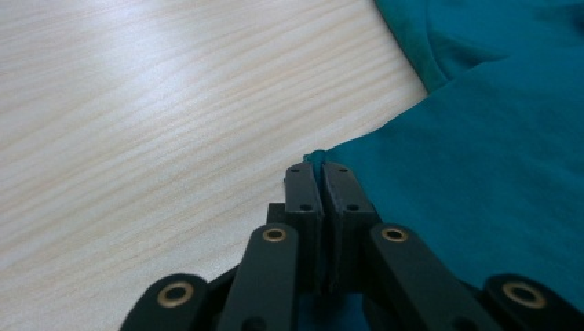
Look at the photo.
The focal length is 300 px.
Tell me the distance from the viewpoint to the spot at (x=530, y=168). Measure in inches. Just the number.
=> 4.1
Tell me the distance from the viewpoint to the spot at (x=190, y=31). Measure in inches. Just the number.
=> 7.0
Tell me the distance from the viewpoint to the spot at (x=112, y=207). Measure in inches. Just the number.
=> 4.5
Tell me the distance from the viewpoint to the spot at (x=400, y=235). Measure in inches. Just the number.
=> 2.8
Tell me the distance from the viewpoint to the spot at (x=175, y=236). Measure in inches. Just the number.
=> 4.2
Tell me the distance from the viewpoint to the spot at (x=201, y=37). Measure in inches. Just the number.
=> 6.8
